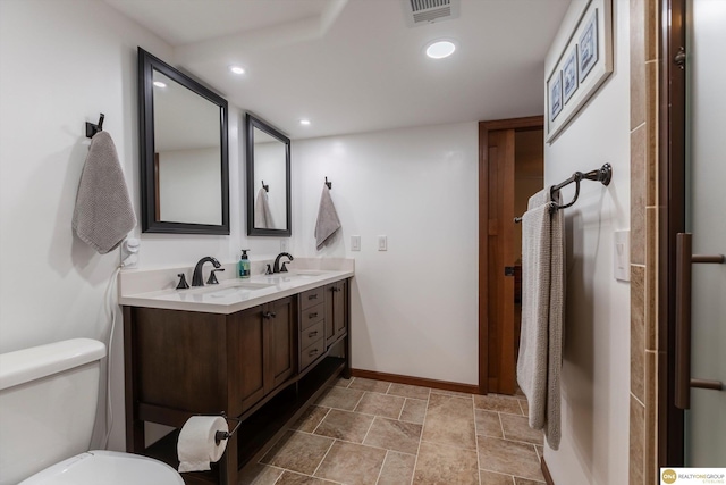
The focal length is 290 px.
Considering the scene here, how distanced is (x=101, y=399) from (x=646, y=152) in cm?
218

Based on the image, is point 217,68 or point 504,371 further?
point 504,371

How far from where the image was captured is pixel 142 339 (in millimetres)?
1378

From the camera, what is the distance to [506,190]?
2.27 meters

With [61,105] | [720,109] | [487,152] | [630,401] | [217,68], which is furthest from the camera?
[487,152]

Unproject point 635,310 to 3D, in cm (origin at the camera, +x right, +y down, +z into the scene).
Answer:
(69, 17, 74)

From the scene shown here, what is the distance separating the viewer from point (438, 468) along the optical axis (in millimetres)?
1542

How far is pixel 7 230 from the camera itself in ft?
3.42

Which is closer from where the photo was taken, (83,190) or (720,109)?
(720,109)

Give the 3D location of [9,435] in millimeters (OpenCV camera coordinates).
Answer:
(-1057, 577, 875)

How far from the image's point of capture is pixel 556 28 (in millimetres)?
1307

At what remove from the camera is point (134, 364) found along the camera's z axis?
139 cm

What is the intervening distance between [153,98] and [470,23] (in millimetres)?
1588

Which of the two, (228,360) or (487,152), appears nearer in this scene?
(228,360)

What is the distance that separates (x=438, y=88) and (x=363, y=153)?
92 centimetres

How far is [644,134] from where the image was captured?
0.69m

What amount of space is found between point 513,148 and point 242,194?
6.94 feet

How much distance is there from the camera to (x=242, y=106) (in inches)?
82.9

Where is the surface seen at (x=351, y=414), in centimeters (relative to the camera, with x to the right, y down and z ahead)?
(-8, 119, 204)

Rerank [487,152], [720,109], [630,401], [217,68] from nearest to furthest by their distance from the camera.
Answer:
[720,109]
[630,401]
[217,68]
[487,152]

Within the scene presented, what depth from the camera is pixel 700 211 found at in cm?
63

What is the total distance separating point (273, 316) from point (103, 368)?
2.50ft

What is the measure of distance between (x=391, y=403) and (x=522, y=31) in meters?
2.37
